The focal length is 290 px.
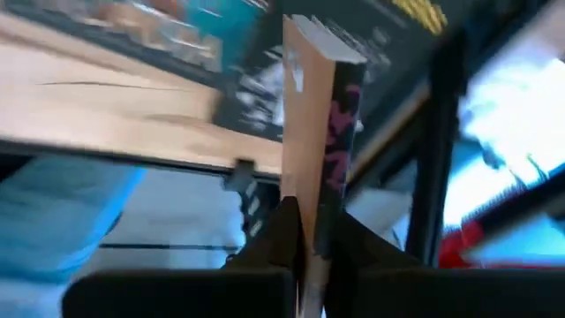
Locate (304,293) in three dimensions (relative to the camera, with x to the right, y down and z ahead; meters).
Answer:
(0.006, 0.035, 0.074)

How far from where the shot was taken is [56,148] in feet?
0.901

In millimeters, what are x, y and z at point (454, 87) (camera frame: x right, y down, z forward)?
(168, -70, 273)

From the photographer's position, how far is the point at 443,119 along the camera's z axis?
0.272 m

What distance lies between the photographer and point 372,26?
233mm

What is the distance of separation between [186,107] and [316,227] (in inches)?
9.57

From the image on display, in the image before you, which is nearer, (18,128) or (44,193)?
(18,128)

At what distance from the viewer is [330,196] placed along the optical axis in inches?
2.45

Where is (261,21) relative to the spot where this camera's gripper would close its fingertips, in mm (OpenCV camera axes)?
(-25, -124, 109)

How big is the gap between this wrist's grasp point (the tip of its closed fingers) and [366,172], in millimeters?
295

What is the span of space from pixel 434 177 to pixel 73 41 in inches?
12.64

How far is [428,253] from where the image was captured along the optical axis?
0.873ft

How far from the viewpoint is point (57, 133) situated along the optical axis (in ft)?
0.865

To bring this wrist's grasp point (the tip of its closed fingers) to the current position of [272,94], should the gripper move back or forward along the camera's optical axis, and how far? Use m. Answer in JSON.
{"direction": "forward", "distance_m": 0.163}

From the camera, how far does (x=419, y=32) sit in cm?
24.8

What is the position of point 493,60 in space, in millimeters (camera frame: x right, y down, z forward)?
(223, -104, 296)

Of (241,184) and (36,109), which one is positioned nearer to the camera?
(36,109)

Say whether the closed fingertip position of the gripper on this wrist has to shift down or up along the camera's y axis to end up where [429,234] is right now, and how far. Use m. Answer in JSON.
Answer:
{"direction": "down", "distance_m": 0.052}

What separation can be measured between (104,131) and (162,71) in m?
0.091

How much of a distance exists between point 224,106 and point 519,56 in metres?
0.316

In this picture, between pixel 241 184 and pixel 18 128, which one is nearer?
pixel 18 128

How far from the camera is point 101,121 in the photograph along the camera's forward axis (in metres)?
0.265

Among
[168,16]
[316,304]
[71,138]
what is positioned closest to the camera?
[316,304]

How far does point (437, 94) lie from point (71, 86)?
1.084ft

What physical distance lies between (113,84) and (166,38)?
69 millimetres

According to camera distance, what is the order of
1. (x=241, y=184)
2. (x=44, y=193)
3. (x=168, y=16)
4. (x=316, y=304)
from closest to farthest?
(x=316, y=304)
(x=168, y=16)
(x=241, y=184)
(x=44, y=193)

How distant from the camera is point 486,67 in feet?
0.985
